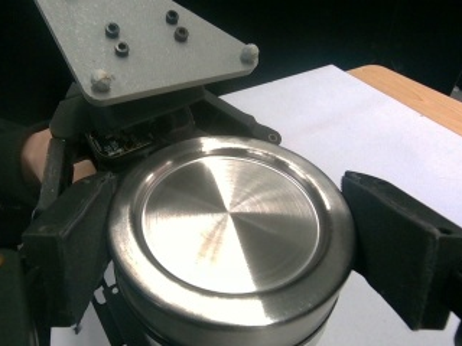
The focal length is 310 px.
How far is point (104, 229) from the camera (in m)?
0.084
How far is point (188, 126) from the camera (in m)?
0.150
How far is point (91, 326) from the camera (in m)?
0.271
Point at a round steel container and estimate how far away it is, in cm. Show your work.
Position in the image: (231, 232)
Edge pixels: (110, 241), (352, 241)
Size in the image = 352 - 110 = 242 px
Actual size ~ 6.1 cm
Distance = focal length * actual size / size in the image = 310 * 6.1 / 242 = 7.8 cm
